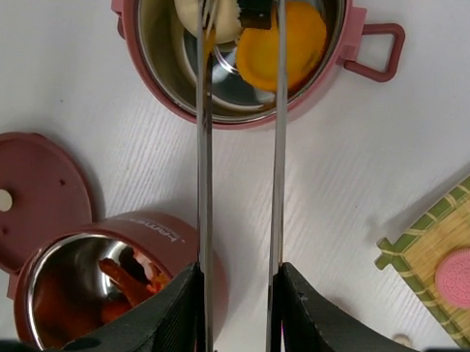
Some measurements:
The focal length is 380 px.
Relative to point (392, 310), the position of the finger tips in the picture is higher.
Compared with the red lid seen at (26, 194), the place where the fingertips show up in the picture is lower.
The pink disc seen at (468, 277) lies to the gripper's right.
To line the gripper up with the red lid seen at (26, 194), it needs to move 21.0 cm left.
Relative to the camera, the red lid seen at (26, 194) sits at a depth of 36.3 cm.
